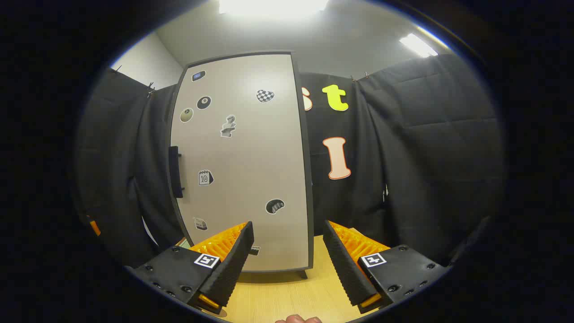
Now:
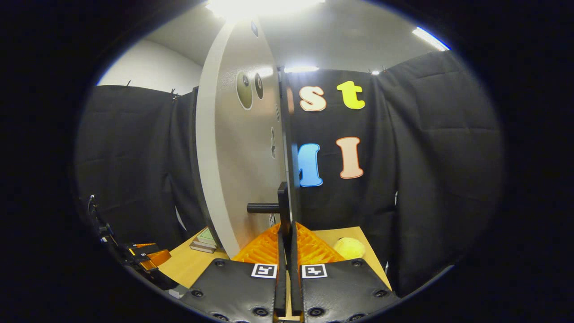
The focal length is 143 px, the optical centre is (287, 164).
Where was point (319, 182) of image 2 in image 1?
hidden
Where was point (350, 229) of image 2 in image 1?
hidden
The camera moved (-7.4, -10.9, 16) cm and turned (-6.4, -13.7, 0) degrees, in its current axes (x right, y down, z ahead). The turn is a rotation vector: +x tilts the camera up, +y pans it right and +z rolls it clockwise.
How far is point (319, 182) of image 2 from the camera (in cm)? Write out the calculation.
Same point in image 1: hidden, so can't triangulate
Depth by eye ≈ 89.5 cm
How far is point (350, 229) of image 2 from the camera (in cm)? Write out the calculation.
Same point in image 1: hidden, so can't triangulate
Depth by eye ≈ 81.0 cm
